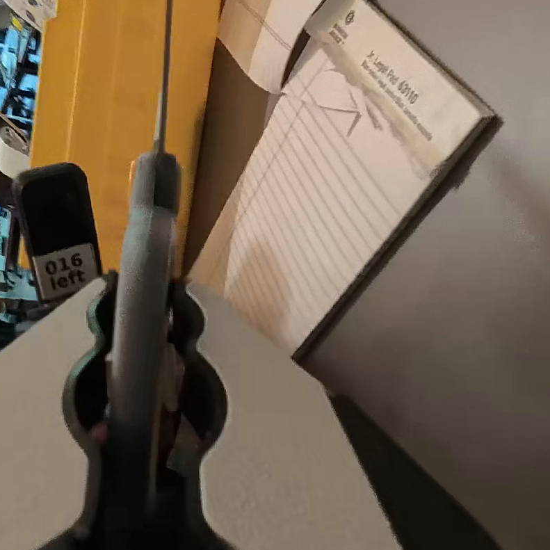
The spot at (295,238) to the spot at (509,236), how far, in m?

The distance is about 0.114 m.

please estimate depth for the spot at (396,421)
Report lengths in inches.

Approximately 9.1 in.

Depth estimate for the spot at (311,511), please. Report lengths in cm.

Its depth is about 7.4 cm.

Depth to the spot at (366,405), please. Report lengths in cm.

Estimated at 24.6 cm.

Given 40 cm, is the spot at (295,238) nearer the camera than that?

Yep

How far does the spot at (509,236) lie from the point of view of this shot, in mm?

206 mm from the camera.

